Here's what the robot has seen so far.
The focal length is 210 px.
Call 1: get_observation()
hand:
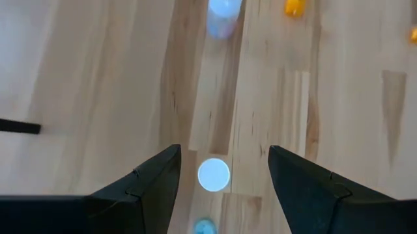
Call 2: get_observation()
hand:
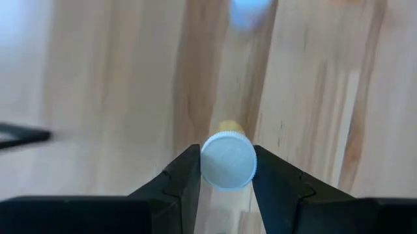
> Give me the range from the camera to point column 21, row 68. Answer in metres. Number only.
0.222
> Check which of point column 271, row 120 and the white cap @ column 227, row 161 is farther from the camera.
point column 271, row 120
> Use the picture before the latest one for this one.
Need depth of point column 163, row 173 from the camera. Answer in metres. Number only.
0.074
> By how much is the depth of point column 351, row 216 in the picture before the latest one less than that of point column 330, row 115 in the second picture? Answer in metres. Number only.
0.154
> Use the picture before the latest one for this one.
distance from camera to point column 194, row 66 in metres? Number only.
0.252
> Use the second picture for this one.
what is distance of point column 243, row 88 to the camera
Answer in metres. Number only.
0.212
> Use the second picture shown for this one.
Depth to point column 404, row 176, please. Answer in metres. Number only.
0.208
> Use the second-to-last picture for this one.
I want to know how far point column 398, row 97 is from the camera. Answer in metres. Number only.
0.265
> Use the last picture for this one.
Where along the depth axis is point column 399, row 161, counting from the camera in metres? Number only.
0.207
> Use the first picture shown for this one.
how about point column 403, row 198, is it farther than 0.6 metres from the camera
nope
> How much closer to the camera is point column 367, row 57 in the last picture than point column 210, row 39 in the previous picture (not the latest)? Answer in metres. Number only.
0.053
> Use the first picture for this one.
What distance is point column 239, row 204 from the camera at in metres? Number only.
0.235
